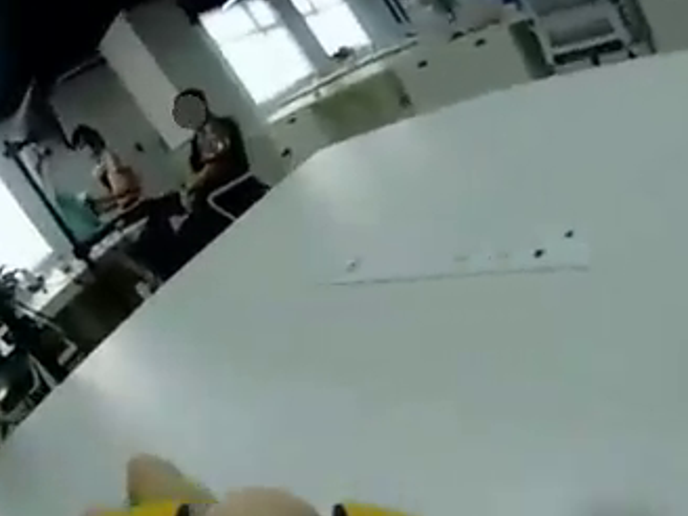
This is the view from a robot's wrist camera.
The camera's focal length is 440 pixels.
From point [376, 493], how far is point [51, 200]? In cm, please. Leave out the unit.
192.9
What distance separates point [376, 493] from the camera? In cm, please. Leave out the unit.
21.9
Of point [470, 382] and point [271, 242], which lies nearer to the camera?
point [470, 382]
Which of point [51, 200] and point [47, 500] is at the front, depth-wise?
point [47, 500]
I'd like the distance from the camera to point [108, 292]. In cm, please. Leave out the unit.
203.2
